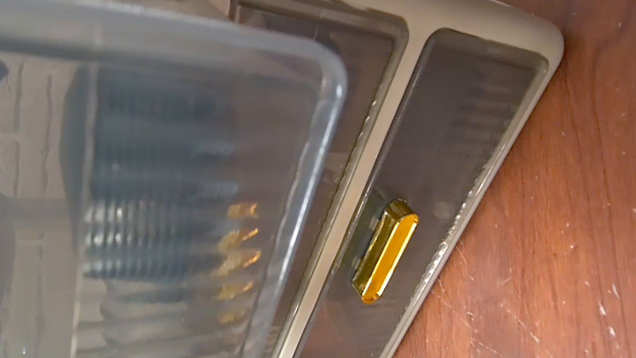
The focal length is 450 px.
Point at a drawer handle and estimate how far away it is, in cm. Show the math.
Location: (398, 221)
Edge pixels: (361, 296), (406, 204)
Span in the image = √((406 − 361)² + (296 − 204)²) = 102 px
Real span ≈ 4.7 cm
Distance = focal length × real span ÷ span in the image = 450 × 4.7 ÷ 102 = 20.7 cm
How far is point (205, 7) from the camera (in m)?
0.12
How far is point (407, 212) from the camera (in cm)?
19.4
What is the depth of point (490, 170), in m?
0.21
